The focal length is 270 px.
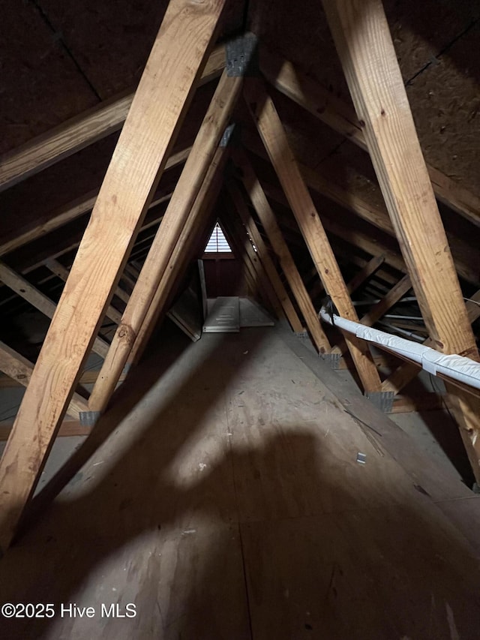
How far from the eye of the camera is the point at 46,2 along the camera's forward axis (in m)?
0.78

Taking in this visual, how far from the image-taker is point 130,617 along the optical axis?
2.58 ft

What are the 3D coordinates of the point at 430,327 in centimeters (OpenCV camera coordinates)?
(74, 3, 103)

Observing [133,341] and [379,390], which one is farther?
[379,390]

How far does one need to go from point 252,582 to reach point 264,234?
470cm

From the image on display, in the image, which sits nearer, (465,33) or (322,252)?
(465,33)

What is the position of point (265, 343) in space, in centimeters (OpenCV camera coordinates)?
(34, 31, 353)

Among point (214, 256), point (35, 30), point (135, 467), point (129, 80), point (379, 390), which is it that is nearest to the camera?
point (35, 30)

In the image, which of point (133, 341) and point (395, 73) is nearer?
point (395, 73)

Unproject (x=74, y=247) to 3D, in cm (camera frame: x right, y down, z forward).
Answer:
(-170, -74, 274)

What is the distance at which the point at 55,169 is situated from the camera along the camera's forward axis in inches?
56.8

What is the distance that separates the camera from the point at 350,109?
128 cm

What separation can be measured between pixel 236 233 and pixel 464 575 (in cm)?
513

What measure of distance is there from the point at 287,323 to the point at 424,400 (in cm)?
236

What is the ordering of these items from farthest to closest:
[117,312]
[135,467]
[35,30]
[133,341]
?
[117,312], [133,341], [135,467], [35,30]

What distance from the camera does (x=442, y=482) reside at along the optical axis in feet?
4.54

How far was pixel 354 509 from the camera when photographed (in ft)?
3.66

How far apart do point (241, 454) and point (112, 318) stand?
2709 millimetres

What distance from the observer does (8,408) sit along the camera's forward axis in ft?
8.25

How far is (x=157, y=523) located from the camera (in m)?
1.08

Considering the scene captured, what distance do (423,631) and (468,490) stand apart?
3.15 ft

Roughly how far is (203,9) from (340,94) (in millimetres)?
990

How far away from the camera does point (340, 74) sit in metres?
1.24
